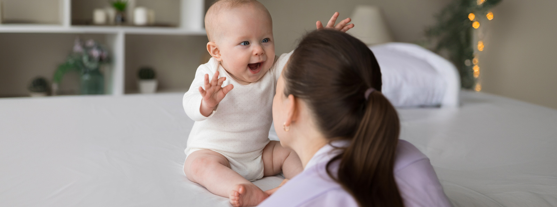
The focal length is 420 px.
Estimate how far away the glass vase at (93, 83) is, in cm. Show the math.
Edge pixels: (94, 69), (94, 94)
Actual size ~ 15.7 cm
Apparent size = 94 - 69 = 25 px
Depth = focal length * actual size / apparent size = 420 * 15.7 / 25 = 263.8 cm
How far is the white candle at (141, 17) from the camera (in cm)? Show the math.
Edge pixels: (140, 6), (140, 25)
Actual size ~ 12.0 cm
Apparent size = 25 - 6 = 19 px
Depth = focal length * actual size / apparent size = 420 * 12.0 / 19 = 265.3 cm
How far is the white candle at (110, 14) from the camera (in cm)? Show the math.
Edge pixels: (109, 6), (113, 24)
Actual size ~ 11.6 cm
Apparent size = sqrt((113 - 109)**2 + (24 - 6)**2) = 18 px
Depth = focal length * actual size / apparent size = 420 * 11.6 / 18 = 270.7 cm
